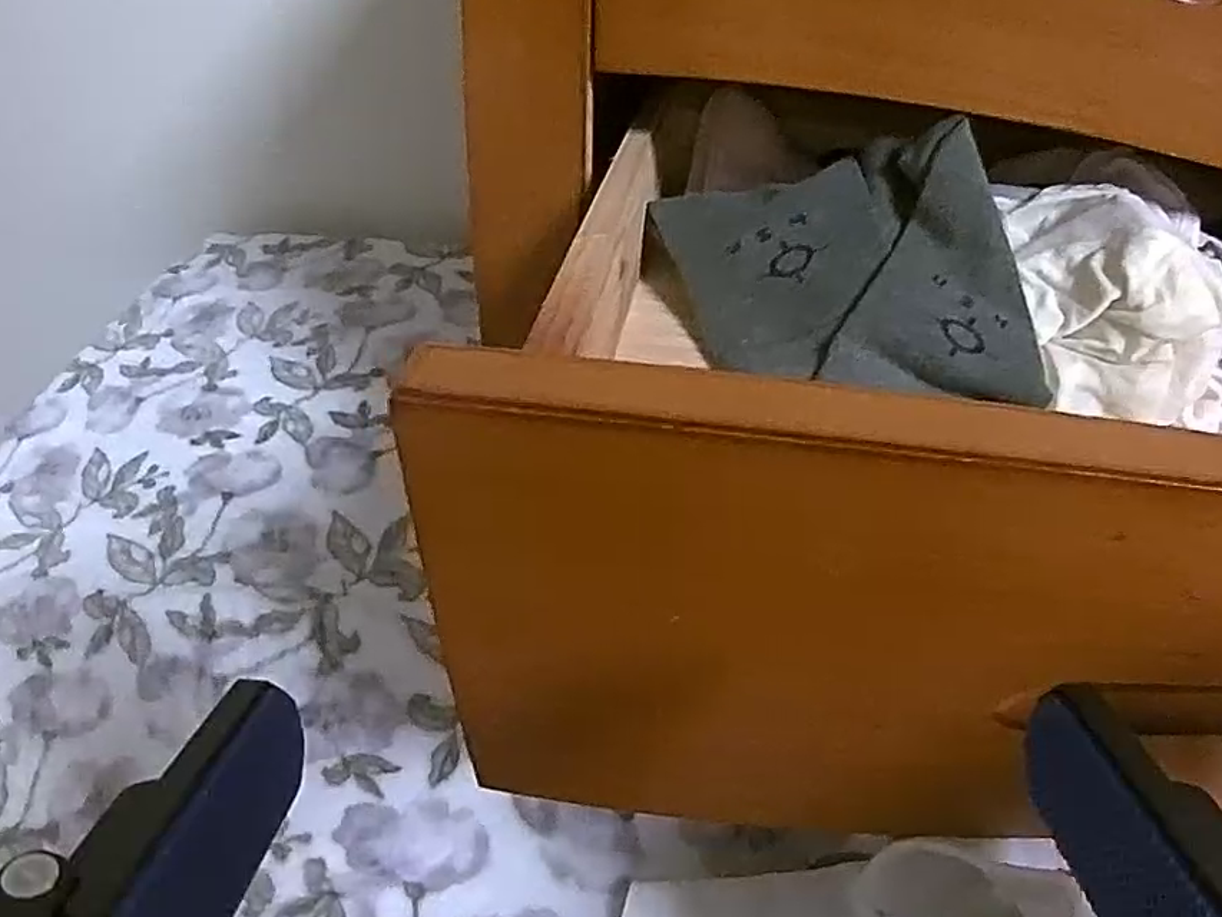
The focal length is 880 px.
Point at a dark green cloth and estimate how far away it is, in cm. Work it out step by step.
Position in the image: (873, 274)
Opposite edges: (702, 346), (1011, 258)
Span in the image = sqrt((1011 - 702)**2 + (346 - 258)**2) = 321 px
Physical span ~ 12.5 cm
Depth = focal length * physical span / span in the image = 880 * 12.5 / 321 = 34.3 cm
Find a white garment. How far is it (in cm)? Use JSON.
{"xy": [1119, 274], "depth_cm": 29.5}
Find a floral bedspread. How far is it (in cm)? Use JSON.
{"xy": [188, 519], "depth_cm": 48.7}
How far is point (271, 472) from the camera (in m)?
0.525
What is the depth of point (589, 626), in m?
0.190
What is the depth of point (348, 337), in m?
0.640
